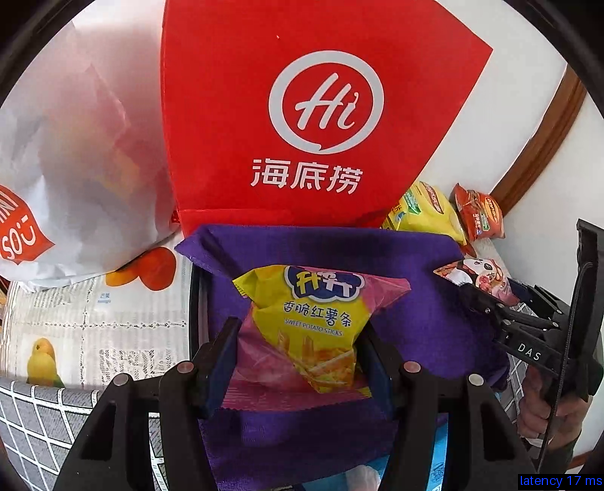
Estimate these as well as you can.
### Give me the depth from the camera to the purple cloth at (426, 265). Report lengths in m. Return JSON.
{"estimate_m": 0.273}

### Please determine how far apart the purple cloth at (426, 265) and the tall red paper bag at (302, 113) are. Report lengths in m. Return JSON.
{"estimate_m": 0.240}

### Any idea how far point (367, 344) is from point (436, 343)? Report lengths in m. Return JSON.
{"estimate_m": 0.187}

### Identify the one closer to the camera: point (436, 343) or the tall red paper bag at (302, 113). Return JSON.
{"estimate": "tall red paper bag at (302, 113)"}

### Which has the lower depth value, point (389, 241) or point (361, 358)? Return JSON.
{"estimate": "point (361, 358)"}

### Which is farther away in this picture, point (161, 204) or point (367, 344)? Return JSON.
{"estimate": "point (161, 204)"}

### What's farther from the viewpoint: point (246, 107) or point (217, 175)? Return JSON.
{"estimate": "point (217, 175)"}

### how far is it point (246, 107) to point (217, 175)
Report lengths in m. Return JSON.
{"estimate_m": 0.060}

